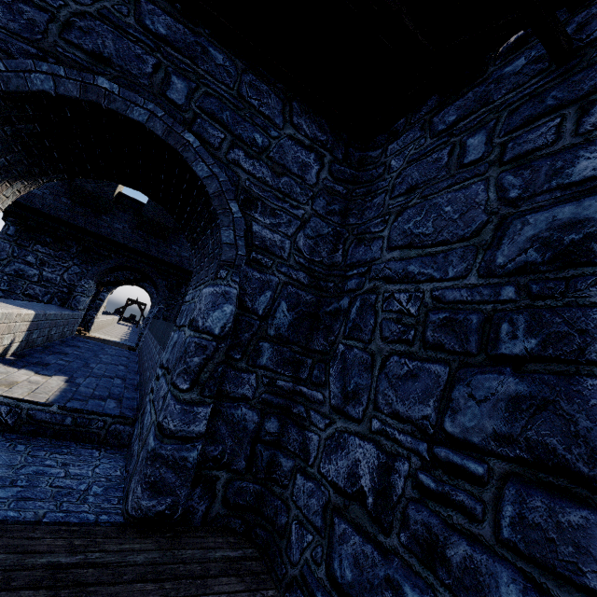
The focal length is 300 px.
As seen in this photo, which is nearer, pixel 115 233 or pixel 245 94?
pixel 245 94

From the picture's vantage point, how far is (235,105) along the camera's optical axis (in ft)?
13.1

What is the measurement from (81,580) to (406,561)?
253 centimetres

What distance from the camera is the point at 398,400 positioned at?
2.71m

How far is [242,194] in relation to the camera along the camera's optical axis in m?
3.97

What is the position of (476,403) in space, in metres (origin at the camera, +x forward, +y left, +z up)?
(2.14, -1.27, -0.75)

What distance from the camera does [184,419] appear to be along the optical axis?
3266 millimetres

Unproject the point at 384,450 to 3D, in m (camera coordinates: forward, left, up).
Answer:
(2.64, -0.76, -1.34)

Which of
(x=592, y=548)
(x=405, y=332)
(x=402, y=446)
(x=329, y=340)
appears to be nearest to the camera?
(x=592, y=548)

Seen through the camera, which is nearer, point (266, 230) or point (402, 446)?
point (402, 446)

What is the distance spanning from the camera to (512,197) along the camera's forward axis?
8.14 ft

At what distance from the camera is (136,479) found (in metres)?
3.20

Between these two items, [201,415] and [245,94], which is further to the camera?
[245,94]

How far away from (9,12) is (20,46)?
319 millimetres

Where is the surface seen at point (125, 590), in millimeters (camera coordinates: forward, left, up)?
(2393, 1387, -2337)

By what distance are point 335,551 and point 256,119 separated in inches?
199

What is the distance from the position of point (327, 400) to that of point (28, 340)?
25.8 ft

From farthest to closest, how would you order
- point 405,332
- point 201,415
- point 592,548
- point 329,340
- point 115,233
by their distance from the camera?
point 115,233, point 329,340, point 201,415, point 405,332, point 592,548

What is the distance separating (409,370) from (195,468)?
8.97 ft

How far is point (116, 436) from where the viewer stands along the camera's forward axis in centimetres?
487

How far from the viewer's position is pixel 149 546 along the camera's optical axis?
9.60 ft

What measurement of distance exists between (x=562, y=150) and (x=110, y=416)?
21.1ft

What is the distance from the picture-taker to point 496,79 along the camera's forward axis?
3.12 metres
